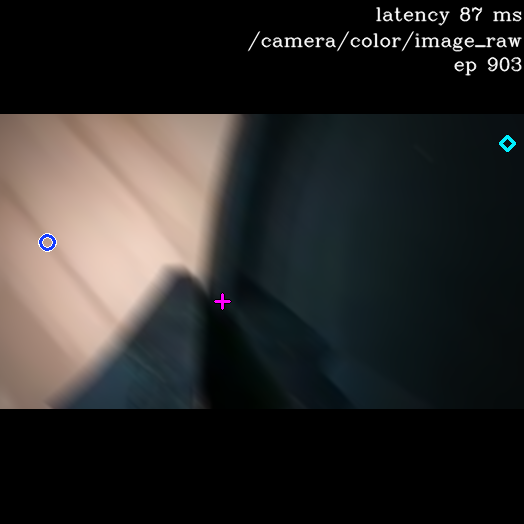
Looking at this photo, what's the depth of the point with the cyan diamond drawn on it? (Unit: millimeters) 159mm.
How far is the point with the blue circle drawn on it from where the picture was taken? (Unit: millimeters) 249mm.
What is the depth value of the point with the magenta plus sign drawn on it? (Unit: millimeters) 98mm.
